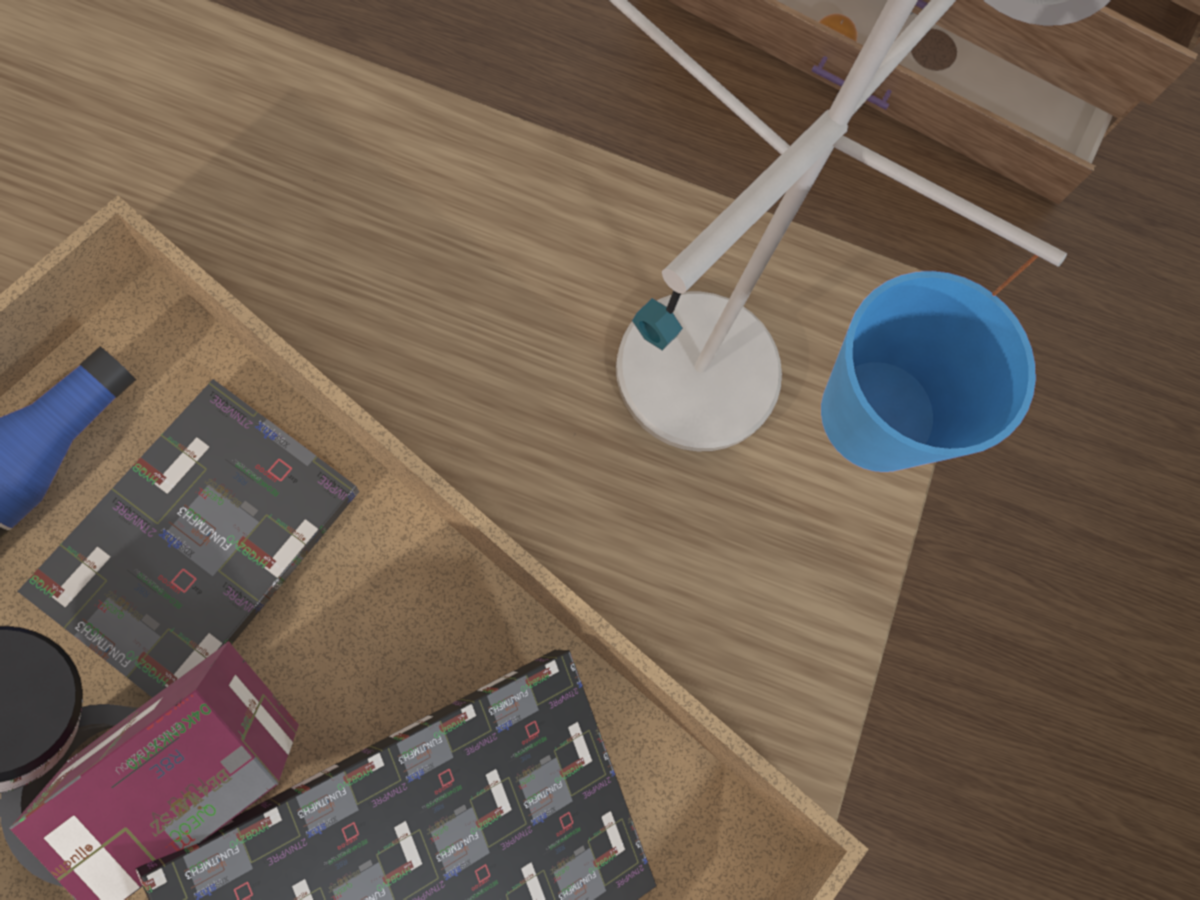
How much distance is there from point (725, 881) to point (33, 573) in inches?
18.38

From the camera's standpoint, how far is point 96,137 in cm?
75.0

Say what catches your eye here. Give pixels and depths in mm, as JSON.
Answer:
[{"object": "book", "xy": [190, 541], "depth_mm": 660}]

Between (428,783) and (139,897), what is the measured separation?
20.6 centimetres

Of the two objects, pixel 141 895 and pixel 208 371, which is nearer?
pixel 141 895

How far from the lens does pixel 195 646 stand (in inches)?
25.32

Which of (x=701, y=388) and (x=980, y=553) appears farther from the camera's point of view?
(x=980, y=553)

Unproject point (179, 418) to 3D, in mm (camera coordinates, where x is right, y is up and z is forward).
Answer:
(-272, 20, 681)

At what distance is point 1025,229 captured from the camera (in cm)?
182.8

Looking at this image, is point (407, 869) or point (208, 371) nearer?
point (407, 869)

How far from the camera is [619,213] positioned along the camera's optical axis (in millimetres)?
775

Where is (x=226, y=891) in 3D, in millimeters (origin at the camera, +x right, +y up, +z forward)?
(-179, -211, 504)

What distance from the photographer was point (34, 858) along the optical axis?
0.575 metres

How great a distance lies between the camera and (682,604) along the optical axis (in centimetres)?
70.0

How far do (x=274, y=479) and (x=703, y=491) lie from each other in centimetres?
28.4

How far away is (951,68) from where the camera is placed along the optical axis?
1.894 m

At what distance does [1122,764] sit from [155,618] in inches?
57.81

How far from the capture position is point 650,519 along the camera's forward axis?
714mm
